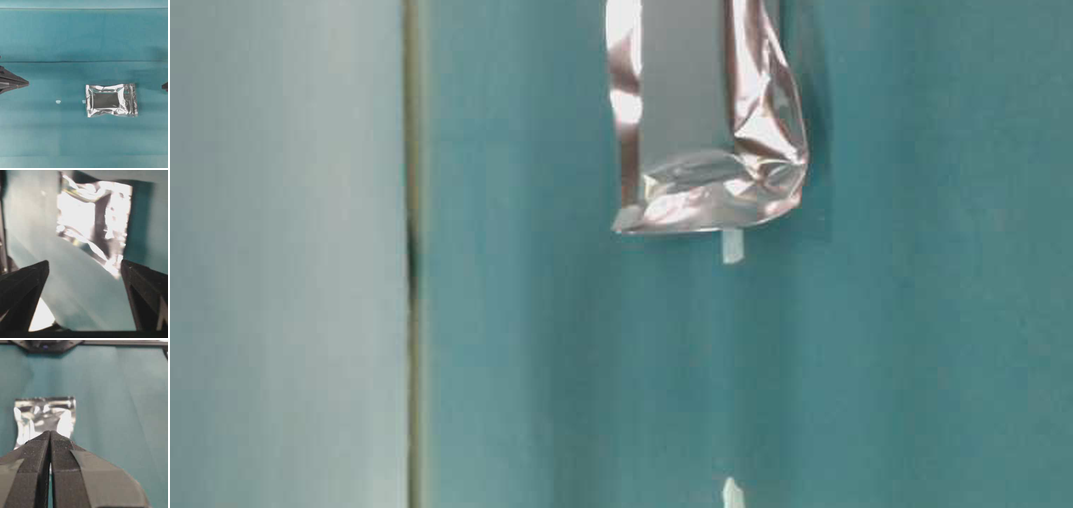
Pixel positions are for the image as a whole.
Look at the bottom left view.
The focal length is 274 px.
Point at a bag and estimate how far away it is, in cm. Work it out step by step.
Location: (44, 416)
Edges: (16, 423), (75, 421)
Size in pixels = √((75 − 16)² + (423 − 421)²) = 59 px
Physical size ≈ 12.0 cm
Distance from the camera = focal length × physical size / size in pixels = 274 × 12.0 / 59 = 55.7 cm
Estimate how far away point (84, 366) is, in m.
0.721
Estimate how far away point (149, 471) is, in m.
0.477
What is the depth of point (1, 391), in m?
0.632
